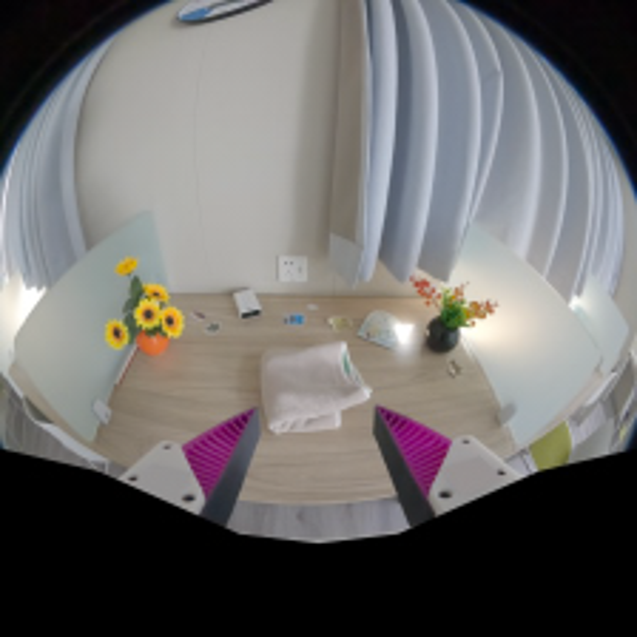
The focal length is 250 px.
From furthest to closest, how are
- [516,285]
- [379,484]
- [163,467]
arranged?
1. [516,285]
2. [379,484]
3. [163,467]

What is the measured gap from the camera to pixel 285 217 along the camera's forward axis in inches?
25.69

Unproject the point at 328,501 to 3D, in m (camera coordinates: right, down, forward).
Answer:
(0.017, 0.328, 0.352)

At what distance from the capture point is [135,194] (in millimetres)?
531

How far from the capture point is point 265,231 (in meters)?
0.676

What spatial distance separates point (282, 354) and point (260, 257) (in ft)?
1.069

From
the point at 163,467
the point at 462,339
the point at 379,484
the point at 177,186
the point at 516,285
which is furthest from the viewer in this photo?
the point at 462,339

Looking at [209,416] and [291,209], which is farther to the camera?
[291,209]

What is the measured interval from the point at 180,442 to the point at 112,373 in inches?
10.49

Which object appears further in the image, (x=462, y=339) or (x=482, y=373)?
(x=462, y=339)

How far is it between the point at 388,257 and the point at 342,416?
426 millimetres

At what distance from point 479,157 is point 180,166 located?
0.793 m

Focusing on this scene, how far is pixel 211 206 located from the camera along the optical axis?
60.7 cm

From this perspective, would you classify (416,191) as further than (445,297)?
No

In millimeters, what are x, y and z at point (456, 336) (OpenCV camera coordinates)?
(372, 52, 600)

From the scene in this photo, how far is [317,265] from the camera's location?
758 millimetres

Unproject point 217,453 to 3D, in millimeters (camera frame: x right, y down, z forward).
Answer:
(-47, 64, 97)

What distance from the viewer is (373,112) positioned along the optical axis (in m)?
0.363

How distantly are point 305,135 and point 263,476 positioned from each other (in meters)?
0.766

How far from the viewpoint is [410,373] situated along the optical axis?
0.590m

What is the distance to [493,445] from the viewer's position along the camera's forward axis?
41.4 centimetres

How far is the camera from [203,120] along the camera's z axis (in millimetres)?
438

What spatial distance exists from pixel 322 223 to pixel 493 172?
56.0cm
